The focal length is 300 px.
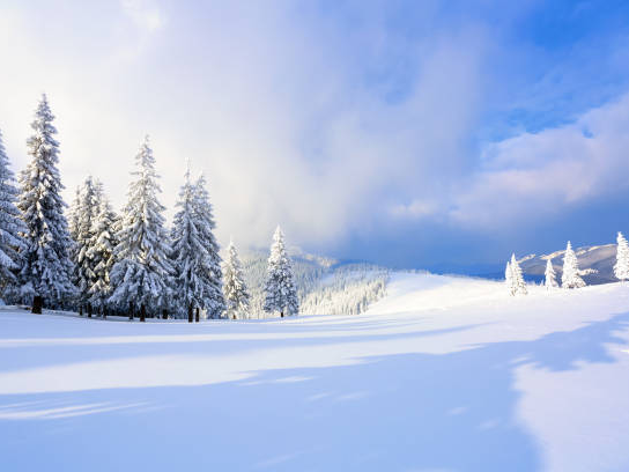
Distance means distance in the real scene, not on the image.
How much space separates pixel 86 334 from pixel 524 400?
50.5 ft

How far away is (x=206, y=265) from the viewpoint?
30.3 metres

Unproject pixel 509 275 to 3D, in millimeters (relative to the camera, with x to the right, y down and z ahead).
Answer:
(47227, 9711, 74910)

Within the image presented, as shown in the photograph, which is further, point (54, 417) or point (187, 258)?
point (187, 258)

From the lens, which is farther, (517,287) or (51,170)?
(517,287)

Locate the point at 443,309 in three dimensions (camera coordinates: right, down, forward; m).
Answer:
(12.84, 7.36, 30.64)

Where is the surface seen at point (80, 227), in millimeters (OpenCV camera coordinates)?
(-25364, -936, 31899)

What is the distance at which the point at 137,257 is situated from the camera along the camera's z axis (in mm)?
26838

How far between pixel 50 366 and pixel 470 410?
8981mm

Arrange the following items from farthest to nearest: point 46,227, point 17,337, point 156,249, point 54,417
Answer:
1. point 156,249
2. point 46,227
3. point 17,337
4. point 54,417

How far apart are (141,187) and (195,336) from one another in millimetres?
19467

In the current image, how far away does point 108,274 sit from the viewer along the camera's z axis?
2929cm

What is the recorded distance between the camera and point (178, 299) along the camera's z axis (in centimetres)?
2986

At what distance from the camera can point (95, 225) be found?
1178 inches

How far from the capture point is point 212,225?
33.0 metres

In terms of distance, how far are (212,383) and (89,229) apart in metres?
33.0

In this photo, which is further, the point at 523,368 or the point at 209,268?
the point at 209,268

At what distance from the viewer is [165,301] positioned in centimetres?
2995

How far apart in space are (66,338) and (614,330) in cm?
2154

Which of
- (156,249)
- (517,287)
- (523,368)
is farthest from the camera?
(517,287)

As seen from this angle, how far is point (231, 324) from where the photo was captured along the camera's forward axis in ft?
76.0

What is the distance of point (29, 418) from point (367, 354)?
25.7ft

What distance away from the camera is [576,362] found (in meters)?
7.97
